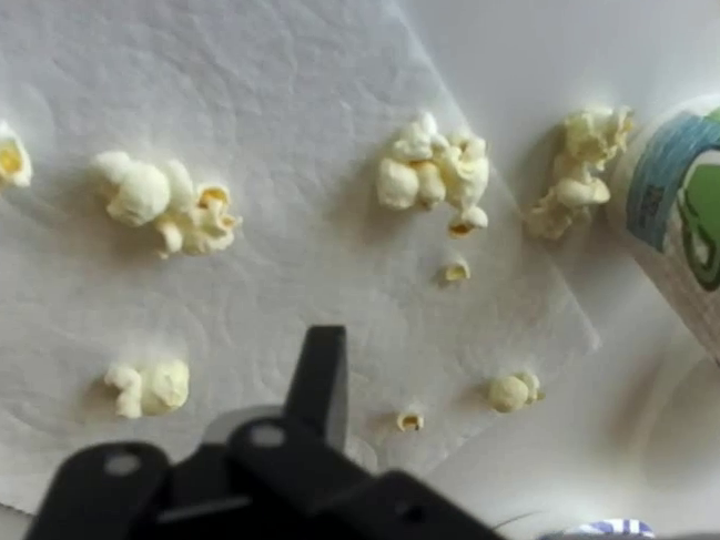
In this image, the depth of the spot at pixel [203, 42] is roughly 18.8 centimeters.
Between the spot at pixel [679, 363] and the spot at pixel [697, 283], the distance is 14.5 centimeters.
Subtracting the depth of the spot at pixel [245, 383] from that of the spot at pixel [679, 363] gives 10.0 centimeters.
